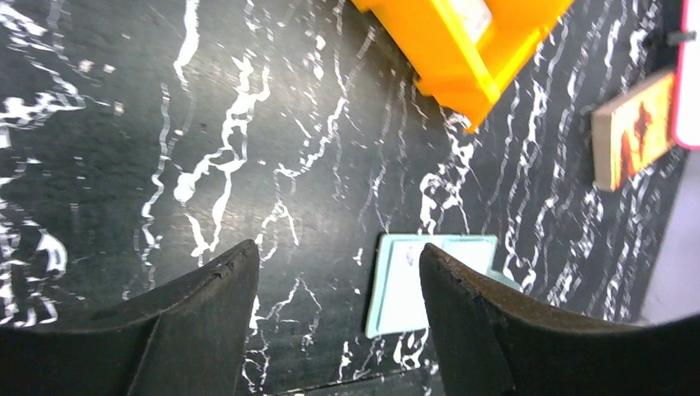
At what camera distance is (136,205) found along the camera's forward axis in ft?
0.786

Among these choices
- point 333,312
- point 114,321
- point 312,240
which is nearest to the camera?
point 114,321

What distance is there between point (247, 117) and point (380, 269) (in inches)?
7.04

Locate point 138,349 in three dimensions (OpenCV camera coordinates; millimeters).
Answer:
(-36, 26, 62)

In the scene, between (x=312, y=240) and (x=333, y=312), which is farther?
(x=333, y=312)

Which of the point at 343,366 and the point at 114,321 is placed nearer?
the point at 114,321

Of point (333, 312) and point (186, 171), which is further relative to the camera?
point (333, 312)

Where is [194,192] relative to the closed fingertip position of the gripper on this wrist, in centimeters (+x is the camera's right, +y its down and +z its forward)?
(-10.4, -2.4, 10.5)

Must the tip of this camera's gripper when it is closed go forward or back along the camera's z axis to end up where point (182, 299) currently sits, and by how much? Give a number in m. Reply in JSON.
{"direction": "back", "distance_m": 0.067}

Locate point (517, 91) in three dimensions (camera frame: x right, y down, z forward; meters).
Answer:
(0.183, -0.115, 0.374)

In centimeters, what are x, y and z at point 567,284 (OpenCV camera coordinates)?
(31.5, 11.7, 49.7)

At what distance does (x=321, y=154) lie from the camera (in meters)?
0.291

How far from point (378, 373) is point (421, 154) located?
231 mm

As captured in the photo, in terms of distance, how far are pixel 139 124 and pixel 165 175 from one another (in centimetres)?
3.6

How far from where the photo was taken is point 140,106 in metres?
0.228

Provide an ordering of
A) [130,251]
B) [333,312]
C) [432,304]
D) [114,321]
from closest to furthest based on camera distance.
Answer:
[114,321] → [432,304] → [130,251] → [333,312]

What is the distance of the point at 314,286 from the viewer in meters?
0.316

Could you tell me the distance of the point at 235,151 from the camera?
0.261 m

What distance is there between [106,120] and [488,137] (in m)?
0.334

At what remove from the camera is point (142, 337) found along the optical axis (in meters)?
0.064

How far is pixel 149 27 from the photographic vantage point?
0.726 feet

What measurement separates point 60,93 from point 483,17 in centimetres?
33.3

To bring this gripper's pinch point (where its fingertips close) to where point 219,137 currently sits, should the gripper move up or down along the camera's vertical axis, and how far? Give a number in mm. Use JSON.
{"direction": "up", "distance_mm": 63}

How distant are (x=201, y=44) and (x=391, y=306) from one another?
0.276 m

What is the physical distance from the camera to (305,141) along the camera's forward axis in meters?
0.283

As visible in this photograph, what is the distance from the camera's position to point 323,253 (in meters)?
0.312

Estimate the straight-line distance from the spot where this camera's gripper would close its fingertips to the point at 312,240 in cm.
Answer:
15.8
